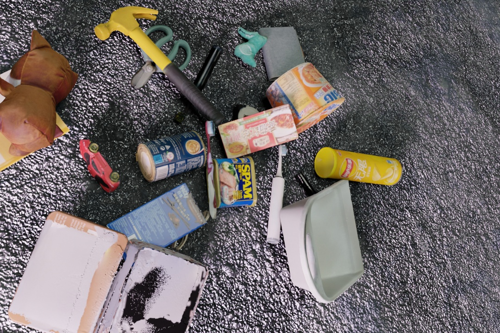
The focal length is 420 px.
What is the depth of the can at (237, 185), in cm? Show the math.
Edges: (234, 158), (234, 206)
Physical size parallel to the image plane ≈ 9.7 cm
Size in pixels = 206 - 158 = 48 px
Depth = focal length × physical size / size in pixels = 420 × 9.7 / 48 = 84.9 cm
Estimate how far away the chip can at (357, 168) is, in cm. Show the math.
Edges: (314, 161), (402, 171)
Physical size parallel to the image plane ≈ 20.9 cm
Size in pixels = √((402 - 314)² + (171 - 161)²) = 89 px
Depth = focal length × physical size / size in pixels = 420 × 20.9 / 89 = 98.6 cm
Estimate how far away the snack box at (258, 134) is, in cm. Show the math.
Edges: (222, 143), (294, 120)
Physical size parallel to the image plane ≈ 15.4 cm
Size in pixels = √((294 - 222)² + (143 - 120)²) = 76 px
Depth = focal length × physical size / size in pixels = 420 × 15.4 / 76 = 85.1 cm
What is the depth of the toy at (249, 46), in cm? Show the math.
Edges: (257, 31), (243, 62)
Physical size parallel to the image plane ≈ 7.8 cm
Size in pixels = √((257 - 243)² + (62 - 31)²) = 34 px
Depth = focal length × physical size / size in pixels = 420 × 7.8 / 34 = 96.4 cm
